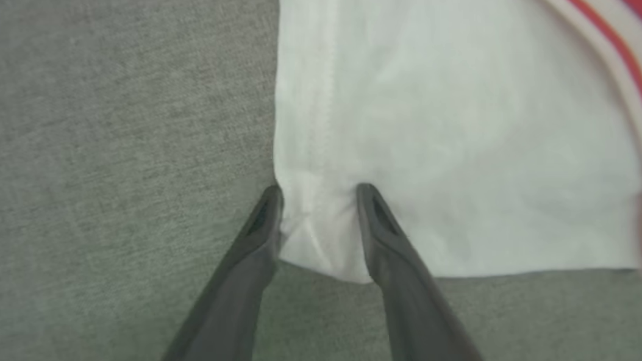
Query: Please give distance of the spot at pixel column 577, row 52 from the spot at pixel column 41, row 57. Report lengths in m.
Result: 0.175 meters.
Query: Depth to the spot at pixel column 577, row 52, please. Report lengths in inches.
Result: 4.0 inches.
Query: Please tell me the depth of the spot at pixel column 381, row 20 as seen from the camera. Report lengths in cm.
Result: 9.4 centimeters.
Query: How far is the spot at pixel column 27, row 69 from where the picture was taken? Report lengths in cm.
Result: 8.4 centimeters.
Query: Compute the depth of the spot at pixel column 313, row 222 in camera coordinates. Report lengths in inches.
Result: 3.8 inches.
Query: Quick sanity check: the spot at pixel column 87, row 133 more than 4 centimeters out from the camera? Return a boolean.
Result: True
